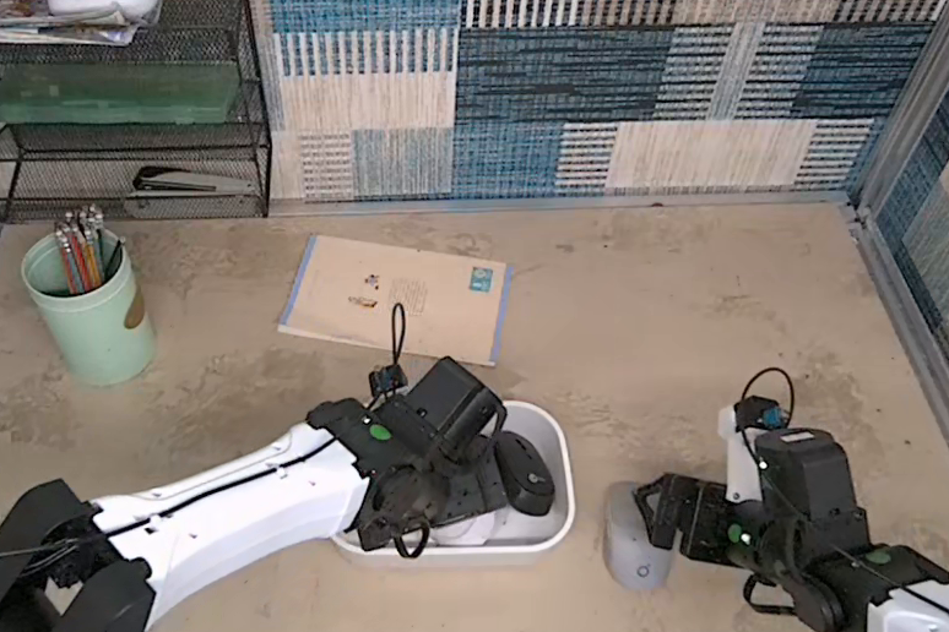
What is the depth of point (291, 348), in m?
1.082
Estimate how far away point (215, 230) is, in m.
1.213
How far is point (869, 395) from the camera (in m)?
1.041
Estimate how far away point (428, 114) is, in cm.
116.1
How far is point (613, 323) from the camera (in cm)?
112.2
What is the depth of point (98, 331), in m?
1.003
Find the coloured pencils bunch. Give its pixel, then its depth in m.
(87, 254), 0.975 m
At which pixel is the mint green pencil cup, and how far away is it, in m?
(104, 336), 1.008 m
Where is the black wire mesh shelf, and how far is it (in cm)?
(153, 130), 116.3 cm
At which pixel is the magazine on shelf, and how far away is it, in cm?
(4, 15), 93.4 cm
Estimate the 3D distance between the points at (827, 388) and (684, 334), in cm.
16.4
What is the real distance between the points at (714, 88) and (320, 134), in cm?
49.0
